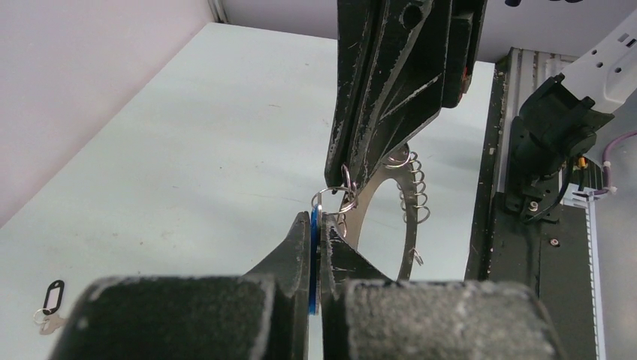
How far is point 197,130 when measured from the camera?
61.8 cm

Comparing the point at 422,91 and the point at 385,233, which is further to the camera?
the point at 385,233

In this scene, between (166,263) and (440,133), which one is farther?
(440,133)

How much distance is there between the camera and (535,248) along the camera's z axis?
0.431 m

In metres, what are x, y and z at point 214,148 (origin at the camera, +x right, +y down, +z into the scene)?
(-0.194, -0.058, 0.589)

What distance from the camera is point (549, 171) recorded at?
1.521ft

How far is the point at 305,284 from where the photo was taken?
0.074 m

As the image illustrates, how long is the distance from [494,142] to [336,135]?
496 millimetres

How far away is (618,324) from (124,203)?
704 millimetres

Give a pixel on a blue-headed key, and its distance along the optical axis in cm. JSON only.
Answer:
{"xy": [314, 244], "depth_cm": 11.0}

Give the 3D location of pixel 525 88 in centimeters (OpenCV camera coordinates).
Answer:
(38.8, -17.4, 60.8)

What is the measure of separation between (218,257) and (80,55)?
0.455 meters

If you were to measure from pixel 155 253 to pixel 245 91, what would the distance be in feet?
1.203

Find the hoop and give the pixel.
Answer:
(361, 217)

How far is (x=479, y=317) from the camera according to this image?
0.032m

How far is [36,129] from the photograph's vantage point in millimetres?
541

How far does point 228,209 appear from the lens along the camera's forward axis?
511 mm

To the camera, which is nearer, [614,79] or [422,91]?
[422,91]

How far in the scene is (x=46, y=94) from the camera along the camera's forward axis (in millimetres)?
541
